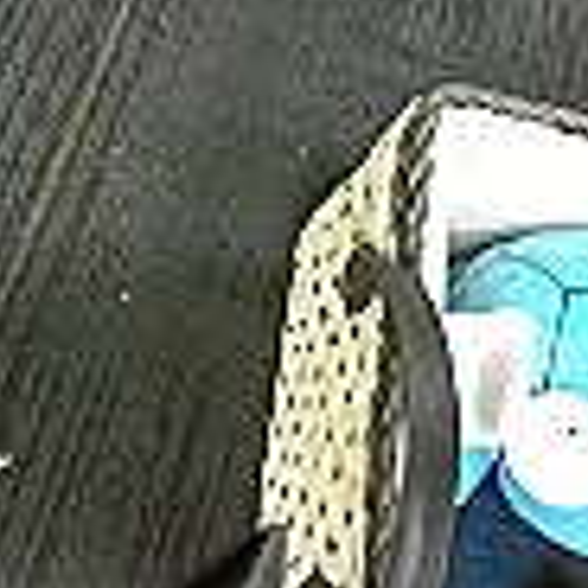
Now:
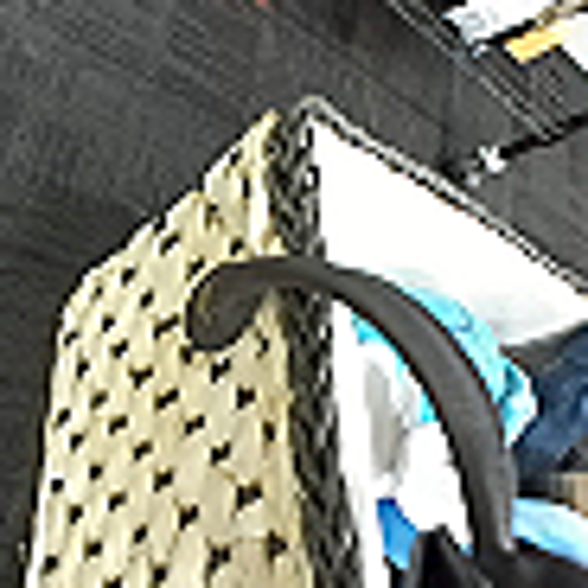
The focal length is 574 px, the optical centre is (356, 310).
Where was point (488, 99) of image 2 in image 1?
out of view
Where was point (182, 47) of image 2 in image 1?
out of view
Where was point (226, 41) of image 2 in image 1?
out of view
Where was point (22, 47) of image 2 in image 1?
out of view
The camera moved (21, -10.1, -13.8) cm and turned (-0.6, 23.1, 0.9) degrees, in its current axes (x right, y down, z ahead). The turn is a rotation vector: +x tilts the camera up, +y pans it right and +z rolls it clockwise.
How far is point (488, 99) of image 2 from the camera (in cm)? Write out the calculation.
In image 1: out of view, so can't triangulate
Depth ≈ 123.6 cm
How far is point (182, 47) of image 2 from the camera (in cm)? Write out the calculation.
In image 1: out of view, so can't triangulate
Depth ≈ 72.5 cm
